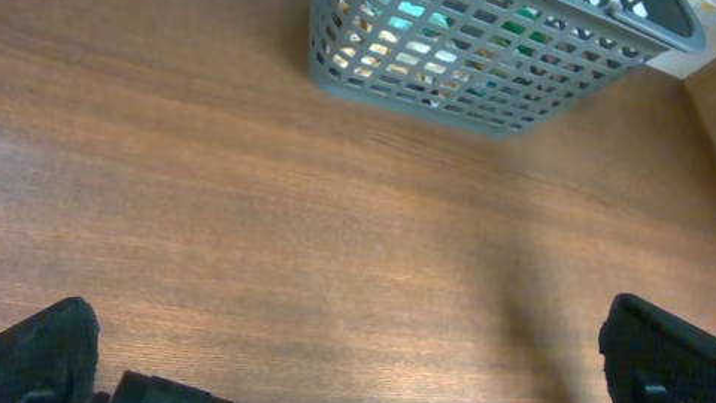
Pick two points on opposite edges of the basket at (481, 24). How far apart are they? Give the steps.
Physical size: about 44.5 cm
Opposite edges: (312, 9), (691, 9)
Apparent size = 691 - 312 = 379 px
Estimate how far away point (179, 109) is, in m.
0.52
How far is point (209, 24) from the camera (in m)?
0.60
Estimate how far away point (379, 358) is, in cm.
48.6
